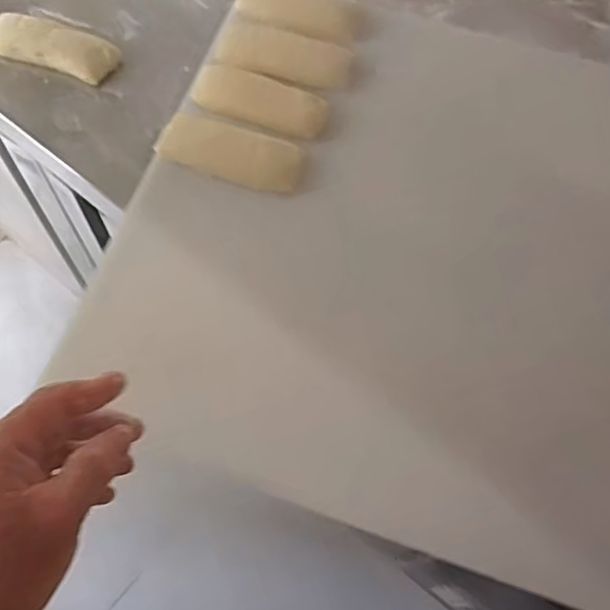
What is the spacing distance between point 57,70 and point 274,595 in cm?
102.1

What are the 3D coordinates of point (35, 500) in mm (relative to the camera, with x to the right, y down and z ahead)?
(-125, 90, 290)

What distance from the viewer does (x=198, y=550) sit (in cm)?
125.4

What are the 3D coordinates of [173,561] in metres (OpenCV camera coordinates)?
(-0.261, 0.500, 1.244)

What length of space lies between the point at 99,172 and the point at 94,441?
347mm

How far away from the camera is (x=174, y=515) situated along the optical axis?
125.4cm

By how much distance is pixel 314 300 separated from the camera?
1.841 ft

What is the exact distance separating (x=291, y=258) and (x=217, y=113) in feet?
0.502

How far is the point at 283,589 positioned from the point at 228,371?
0.847 meters

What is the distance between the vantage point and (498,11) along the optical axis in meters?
0.674

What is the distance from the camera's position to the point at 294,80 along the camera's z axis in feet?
2.031

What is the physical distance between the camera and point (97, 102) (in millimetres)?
623

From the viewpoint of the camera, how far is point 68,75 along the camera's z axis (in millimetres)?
630

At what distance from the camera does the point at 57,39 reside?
24.67 inches

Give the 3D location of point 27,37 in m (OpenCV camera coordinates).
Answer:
(-0.277, -0.265, 0.631)

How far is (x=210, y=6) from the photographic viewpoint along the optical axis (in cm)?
68.2
